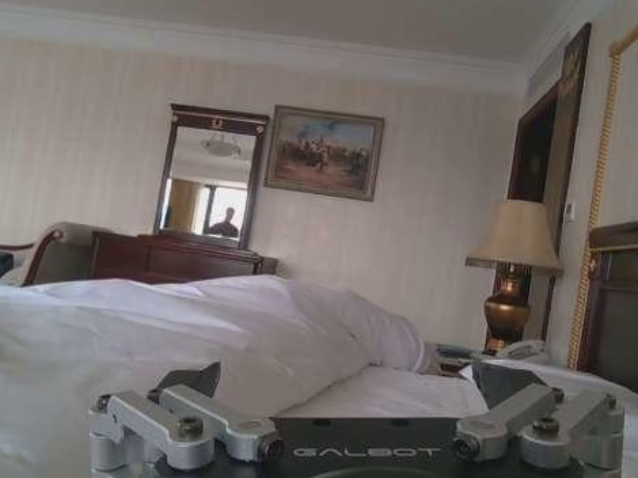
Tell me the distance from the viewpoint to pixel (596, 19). approximately 2.50 meters
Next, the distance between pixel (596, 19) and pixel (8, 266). approximately 3.78 meters
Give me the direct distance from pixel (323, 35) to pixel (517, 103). approximately 1.45 meters
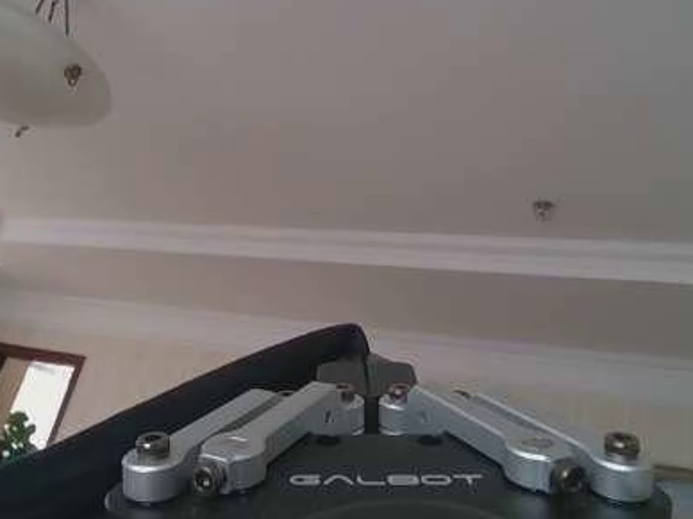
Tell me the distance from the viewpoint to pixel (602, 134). approximately 2.16 meters
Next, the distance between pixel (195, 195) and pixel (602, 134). approximately 1.82 meters
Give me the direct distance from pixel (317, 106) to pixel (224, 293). approximately 1.97 meters
